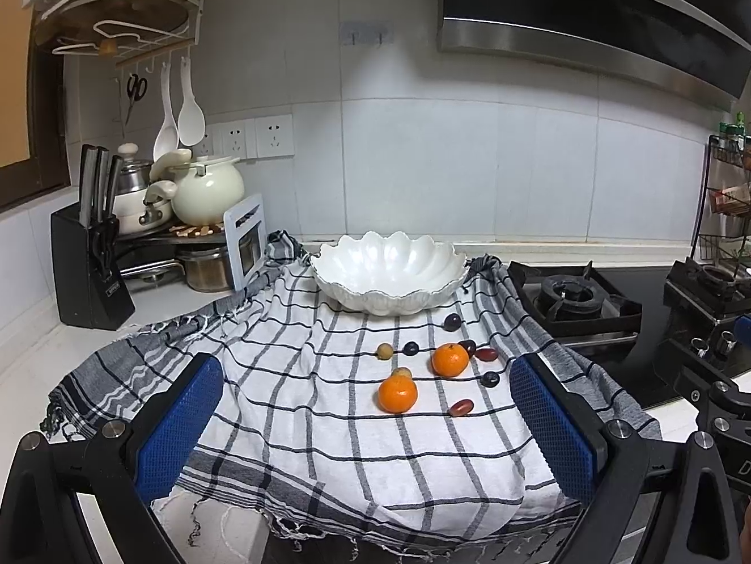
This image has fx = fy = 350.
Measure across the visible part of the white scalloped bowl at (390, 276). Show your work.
Physical span: about 27.0 cm
Edge pixels: (312, 272), (464, 275)
Span in the image = sqrt((464 - 312)^2 + (275 - 272)^2) = 152 px
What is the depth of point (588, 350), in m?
0.43
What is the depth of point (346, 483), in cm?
27.6
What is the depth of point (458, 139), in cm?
68.6
